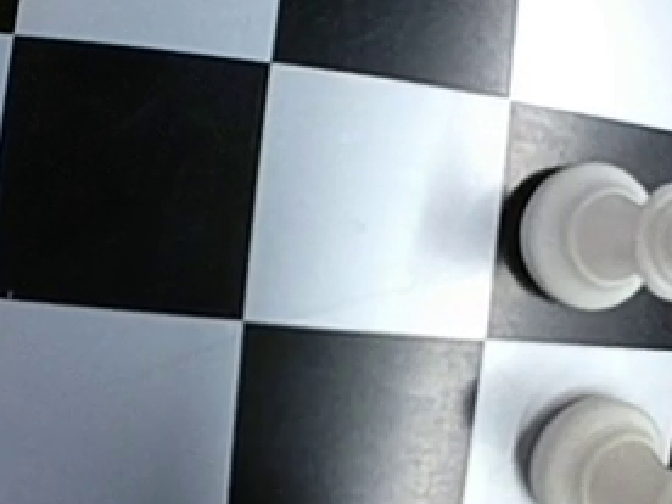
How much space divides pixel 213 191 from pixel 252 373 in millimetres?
23

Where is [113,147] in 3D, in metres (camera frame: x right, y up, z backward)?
(-0.026, 0.012, -0.096)

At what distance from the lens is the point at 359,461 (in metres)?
0.10

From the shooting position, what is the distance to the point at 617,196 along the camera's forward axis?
98mm

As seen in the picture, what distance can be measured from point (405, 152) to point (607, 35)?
0.03m

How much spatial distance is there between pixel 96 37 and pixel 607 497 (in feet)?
0.28

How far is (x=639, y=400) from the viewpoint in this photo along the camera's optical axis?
0.11 meters

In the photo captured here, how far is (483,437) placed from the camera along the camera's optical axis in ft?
0.35

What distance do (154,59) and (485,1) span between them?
43 millimetres

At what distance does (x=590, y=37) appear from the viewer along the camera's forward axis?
109mm

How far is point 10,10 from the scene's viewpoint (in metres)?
0.09

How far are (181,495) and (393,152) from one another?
0.05 m

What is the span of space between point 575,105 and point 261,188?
0.144 feet

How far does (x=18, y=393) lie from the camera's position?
3.75 inches

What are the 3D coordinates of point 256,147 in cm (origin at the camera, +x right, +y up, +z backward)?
(-1.0, 1.3, -10.0)

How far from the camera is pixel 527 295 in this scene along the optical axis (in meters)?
0.11

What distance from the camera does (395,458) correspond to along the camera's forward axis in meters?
0.11

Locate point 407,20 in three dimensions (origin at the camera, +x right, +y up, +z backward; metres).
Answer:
(0.009, 0.029, -0.103)
